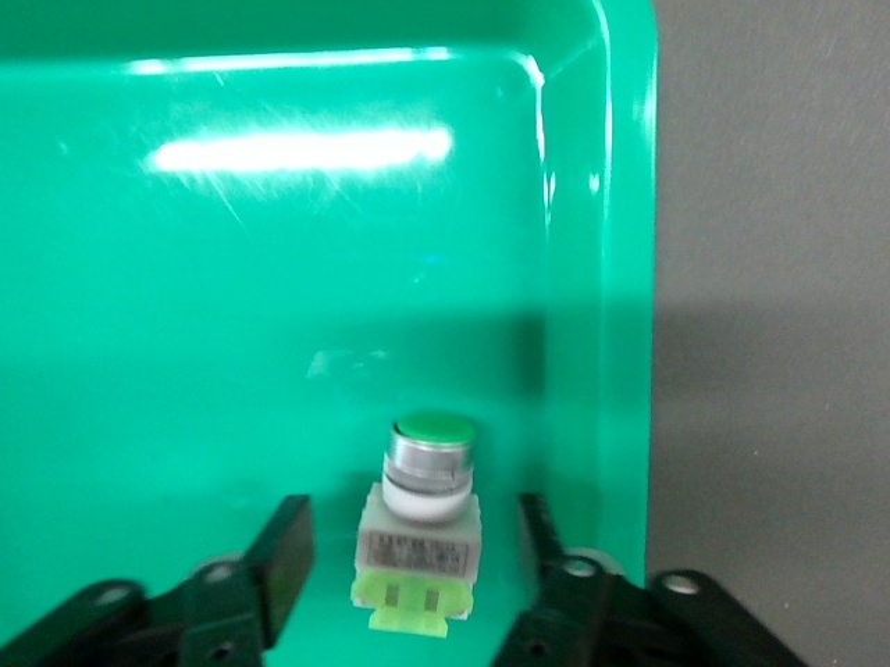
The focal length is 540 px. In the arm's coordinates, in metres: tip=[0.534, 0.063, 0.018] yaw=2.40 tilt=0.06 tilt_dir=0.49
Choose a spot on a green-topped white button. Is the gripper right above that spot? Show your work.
Green-topped white button: at (424, 487)
Where the gripper would land: (415, 542)
Offset right in the image ~ 0.004 m
Offset up in the image ~ 0.020 m
Image right, in the arm's axes = (cos(yaw), sin(yaw)) = (cos(2.40), sin(2.40)) = (-0.737, 0.675)
Image up, in the arm's axes = (-sin(yaw), cos(yaw)) = (-0.675, -0.737)
Move = offset right * image right + offset up * image up = 0.004 * (-0.737, 0.675) + 0.020 * (-0.675, -0.737) = (-0.016, -0.012) m
Goal = tip + move = (0.534, 0.063) + (-0.016, -0.012) = (0.518, 0.051) m
Distance to move = sqrt((-0.016)**2 + (-0.012)**2) = 0.02000 m
Lined up (within 0.02 m)? 0.02000 >= 0.02, so no
